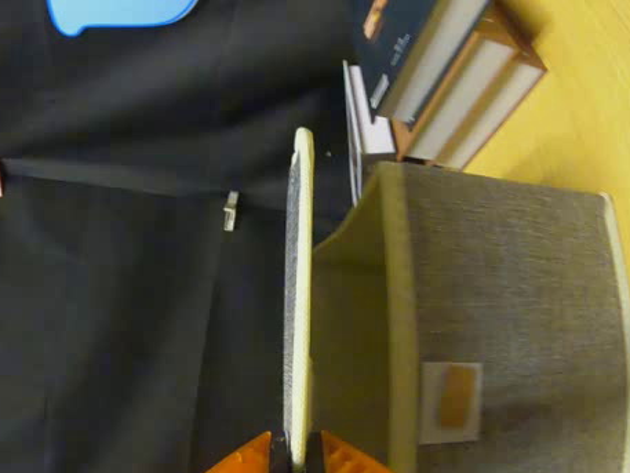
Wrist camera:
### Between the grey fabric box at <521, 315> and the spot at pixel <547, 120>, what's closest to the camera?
The grey fabric box at <521, 315>

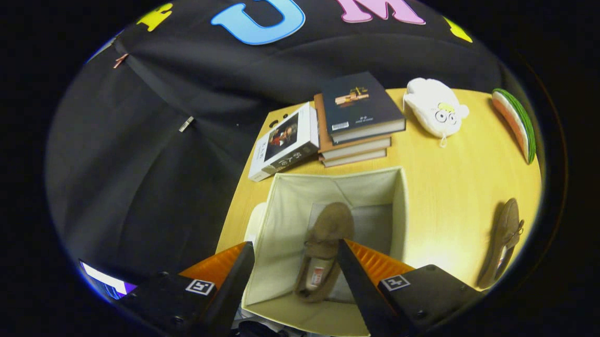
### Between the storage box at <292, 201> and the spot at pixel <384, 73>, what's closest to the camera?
The storage box at <292, 201>

